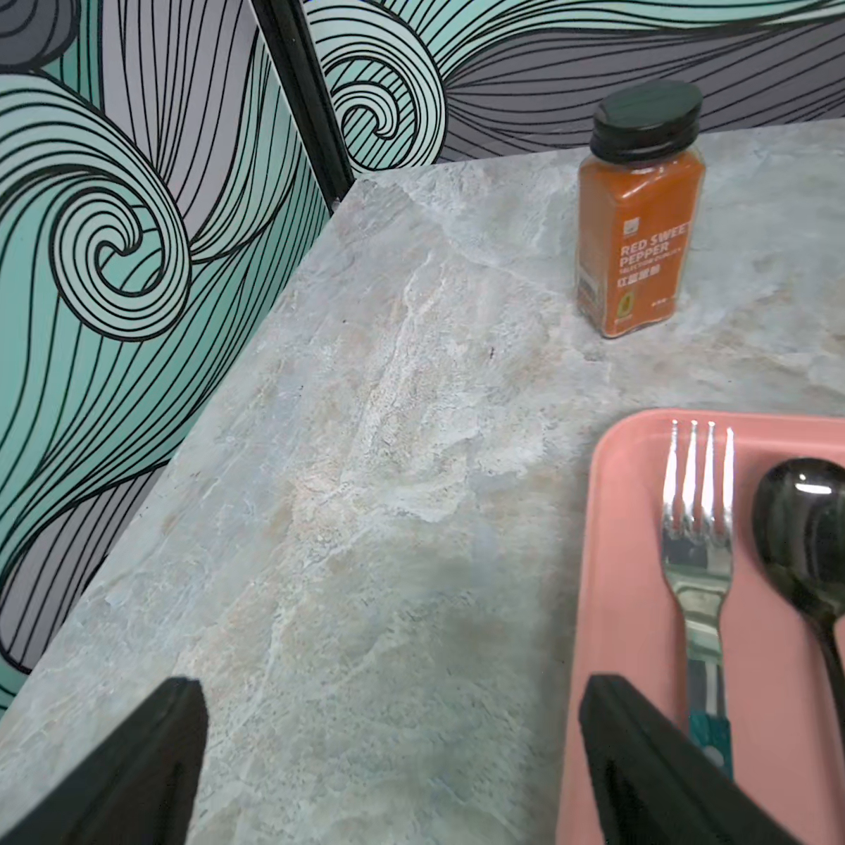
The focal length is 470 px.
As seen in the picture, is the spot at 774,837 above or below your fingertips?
In the picture, the spot at 774,837 is below the fingertips.
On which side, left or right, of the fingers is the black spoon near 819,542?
That's right.
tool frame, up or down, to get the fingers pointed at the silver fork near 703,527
To aim directly at the silver fork near 703,527, the end effector must shift, in its own frame, down.
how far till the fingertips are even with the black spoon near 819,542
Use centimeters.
The black spoon near 819,542: 6.9 centimeters.
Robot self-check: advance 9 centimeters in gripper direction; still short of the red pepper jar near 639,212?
yes
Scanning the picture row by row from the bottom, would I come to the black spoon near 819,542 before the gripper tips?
No.
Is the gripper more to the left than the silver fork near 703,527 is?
yes
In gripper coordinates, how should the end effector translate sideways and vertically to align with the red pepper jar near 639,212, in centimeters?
Move 11.1 centimeters to the right and 7.2 centimeters up.
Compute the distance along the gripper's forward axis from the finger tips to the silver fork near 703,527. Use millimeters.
Close to 92 millimeters.
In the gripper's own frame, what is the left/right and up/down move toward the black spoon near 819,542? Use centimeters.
Aligning the claw with the black spoon near 819,542 in the gripper's own frame takes 15.0 centimeters to the right and 2.2 centimeters down.
